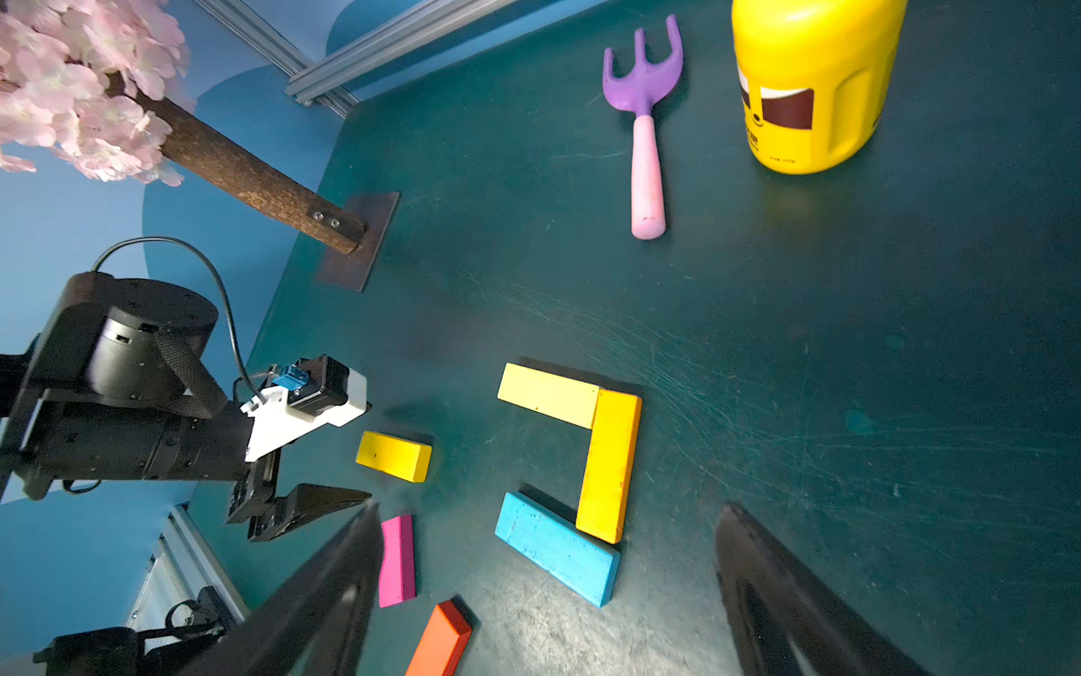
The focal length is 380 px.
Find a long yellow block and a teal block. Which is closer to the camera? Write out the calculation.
Long yellow block: pixel (396, 456), depth ≈ 36.6 cm
Teal block: pixel (580, 559), depth ≈ 24.7 cm
Compare the depths: 24.7 < 36.6
Answer: teal block
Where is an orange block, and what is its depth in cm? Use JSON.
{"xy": [445, 639], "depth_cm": 28.1}
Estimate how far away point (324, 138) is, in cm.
77.5
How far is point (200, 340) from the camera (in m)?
0.251
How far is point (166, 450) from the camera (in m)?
0.260
